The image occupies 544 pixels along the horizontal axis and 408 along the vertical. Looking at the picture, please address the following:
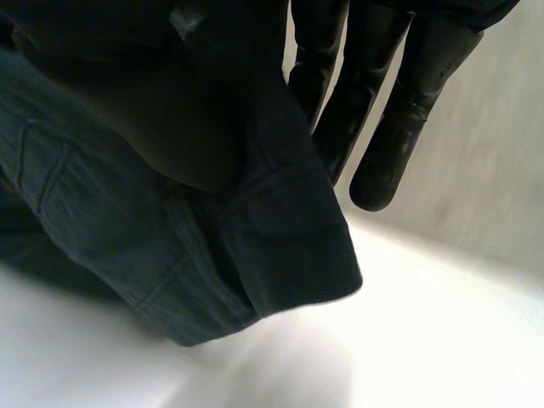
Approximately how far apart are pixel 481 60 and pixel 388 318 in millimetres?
466

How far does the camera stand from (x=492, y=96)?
1.771ft

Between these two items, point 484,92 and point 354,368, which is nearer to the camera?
point 354,368

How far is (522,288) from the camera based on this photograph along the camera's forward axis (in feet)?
1.57

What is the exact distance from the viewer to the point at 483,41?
0.53 m

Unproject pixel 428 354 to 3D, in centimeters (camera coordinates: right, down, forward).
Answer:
(13.4, 12.8, 27.9)

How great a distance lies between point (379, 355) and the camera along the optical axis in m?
0.26

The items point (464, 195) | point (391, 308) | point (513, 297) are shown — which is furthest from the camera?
point (464, 195)

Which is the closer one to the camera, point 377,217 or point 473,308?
point 473,308

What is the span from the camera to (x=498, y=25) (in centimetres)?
52.1

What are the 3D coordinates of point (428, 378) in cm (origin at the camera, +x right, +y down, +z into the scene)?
(12.1, 13.5, 25.1)

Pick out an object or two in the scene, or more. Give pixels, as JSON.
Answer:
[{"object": "shorts", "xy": [256, 246]}]

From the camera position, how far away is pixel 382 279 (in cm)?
39.6

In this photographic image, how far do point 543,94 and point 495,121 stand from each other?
0.233 ft

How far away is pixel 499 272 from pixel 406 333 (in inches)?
13.12

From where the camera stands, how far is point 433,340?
11.76 inches

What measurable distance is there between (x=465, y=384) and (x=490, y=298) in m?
0.21

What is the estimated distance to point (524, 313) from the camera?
399 mm
